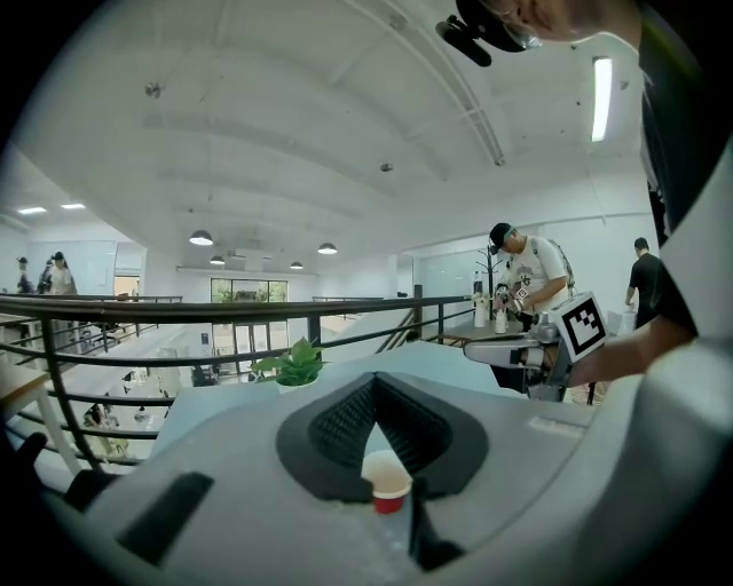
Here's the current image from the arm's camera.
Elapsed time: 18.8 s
The spot at pixel (491, 163) vs the spot at pixel (399, 303): is the first one nearer the camera?
=> no
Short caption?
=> Gripper at work by an upstairs railing
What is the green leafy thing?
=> It is a small potted plant.
Depth to the point at (467, 331), please. (in m) Just the number.
=> 1.43
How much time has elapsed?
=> 18.8 seconds
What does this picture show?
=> A fisheye view from a gripper shows its black fingers around a small cup on a table, with people working in a bright white space with a black railing.
